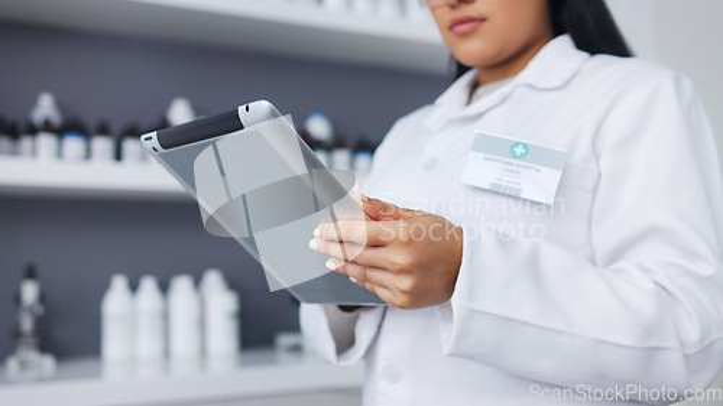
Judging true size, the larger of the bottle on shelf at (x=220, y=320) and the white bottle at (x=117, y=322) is the bottle on shelf.
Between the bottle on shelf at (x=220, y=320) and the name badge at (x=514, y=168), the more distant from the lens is the bottle on shelf.
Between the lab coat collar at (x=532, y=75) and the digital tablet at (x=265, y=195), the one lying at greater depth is the lab coat collar.
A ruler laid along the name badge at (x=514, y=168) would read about 10 cm.
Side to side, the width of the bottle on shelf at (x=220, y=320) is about 6 cm.
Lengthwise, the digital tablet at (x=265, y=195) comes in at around 23 cm.
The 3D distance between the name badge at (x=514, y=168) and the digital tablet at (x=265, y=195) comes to 26 cm.
